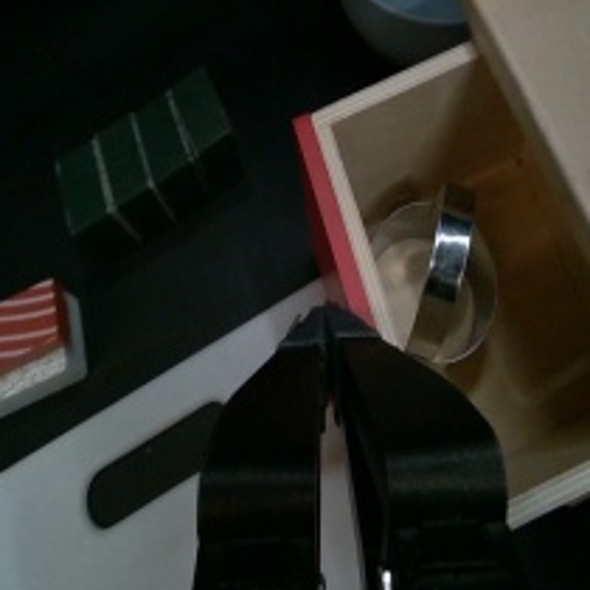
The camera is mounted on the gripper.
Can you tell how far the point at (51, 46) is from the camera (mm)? About 334 mm.
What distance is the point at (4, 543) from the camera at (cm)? About 25.2 cm.
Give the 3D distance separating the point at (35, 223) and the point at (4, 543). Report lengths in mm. About 148 mm.
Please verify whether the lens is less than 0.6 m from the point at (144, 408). Yes.
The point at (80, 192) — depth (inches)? About 9.9 in.
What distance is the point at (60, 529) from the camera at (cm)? About 24.9 cm.
